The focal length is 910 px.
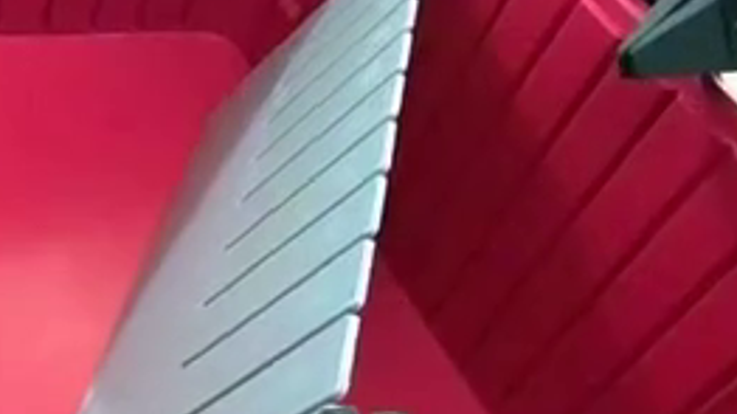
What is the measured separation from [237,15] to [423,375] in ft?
0.773

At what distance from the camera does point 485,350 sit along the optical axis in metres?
0.431

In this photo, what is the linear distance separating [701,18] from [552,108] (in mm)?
79

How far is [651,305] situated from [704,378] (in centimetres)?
3.5

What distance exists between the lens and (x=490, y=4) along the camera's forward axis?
16.42 inches

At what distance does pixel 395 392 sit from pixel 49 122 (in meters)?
0.215

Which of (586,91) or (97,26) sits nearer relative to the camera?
(586,91)

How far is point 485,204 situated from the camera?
1.405 feet

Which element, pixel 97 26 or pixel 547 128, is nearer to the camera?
pixel 547 128

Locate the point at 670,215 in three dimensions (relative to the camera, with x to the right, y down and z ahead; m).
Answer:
(0.117, 0.004, 0.369)

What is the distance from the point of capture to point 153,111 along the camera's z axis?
0.474 meters

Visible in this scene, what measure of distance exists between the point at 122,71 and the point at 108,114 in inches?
1.38

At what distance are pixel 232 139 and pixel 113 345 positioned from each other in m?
0.119

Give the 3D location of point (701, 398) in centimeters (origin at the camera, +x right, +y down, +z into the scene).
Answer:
(12.9, 7.5, 36.2)

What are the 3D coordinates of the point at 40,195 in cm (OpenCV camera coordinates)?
(-15.2, -0.5, 41.2)

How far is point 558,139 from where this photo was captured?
0.396m

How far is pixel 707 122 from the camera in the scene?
0.355m

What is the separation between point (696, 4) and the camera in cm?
33.3

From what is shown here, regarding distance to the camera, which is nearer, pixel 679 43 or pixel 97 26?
pixel 679 43

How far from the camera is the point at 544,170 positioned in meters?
0.403

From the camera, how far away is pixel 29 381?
1.140 feet
